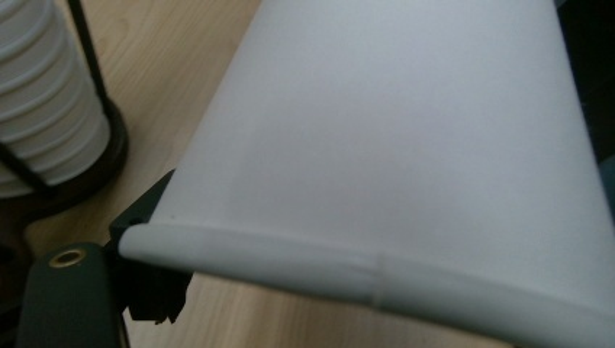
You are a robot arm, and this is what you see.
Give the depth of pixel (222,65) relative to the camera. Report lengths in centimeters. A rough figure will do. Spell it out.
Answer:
Twenty-eight centimetres.
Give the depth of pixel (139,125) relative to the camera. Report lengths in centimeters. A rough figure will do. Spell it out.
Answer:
Twenty-three centimetres.
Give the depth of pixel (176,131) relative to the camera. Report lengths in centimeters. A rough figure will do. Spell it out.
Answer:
Twenty-three centimetres.
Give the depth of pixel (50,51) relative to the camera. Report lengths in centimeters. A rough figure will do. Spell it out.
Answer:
Fourteen centimetres.
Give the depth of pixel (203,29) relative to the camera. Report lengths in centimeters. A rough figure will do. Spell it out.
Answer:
Thirty-one centimetres.
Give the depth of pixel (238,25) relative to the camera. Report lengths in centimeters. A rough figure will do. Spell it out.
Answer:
Thirty-two centimetres.
